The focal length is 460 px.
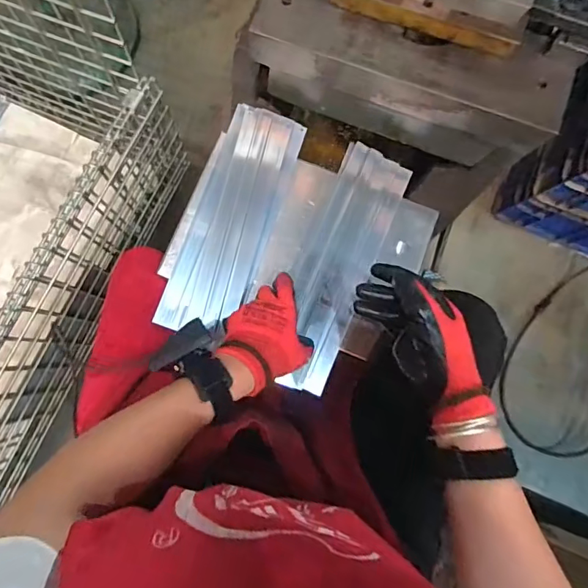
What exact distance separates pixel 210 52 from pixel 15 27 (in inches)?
23.64

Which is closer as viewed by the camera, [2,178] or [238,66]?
[238,66]

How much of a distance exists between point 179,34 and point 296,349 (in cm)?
103.9

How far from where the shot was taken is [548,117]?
1.707 ft

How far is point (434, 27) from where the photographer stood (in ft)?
1.65

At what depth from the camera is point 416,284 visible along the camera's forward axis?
0.47 meters

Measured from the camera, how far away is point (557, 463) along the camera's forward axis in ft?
3.85

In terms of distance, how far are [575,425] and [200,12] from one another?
1378 millimetres

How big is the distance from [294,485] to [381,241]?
327 mm

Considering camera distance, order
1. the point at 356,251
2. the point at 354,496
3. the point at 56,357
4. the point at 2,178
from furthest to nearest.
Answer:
the point at 2,178 → the point at 56,357 → the point at 356,251 → the point at 354,496

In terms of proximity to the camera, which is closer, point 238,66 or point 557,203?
point 238,66

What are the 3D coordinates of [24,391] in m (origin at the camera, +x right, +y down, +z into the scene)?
(-0.460, 0.162, 0.763)

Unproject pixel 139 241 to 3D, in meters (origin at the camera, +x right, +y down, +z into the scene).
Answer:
(-0.338, -0.119, 0.962)

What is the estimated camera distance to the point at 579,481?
3.814 feet

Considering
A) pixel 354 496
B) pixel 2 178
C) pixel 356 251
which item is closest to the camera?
pixel 354 496

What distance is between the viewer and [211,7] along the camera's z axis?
3.889ft

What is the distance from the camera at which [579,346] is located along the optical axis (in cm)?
121.3

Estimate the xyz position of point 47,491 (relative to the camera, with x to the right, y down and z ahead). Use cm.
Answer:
(-18.4, 14.2, 34.4)

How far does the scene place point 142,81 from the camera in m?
0.69

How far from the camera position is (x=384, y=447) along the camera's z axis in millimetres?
599

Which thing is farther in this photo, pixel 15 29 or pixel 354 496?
pixel 15 29

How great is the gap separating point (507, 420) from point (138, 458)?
1012 millimetres

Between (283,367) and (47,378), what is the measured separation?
54.3 centimetres
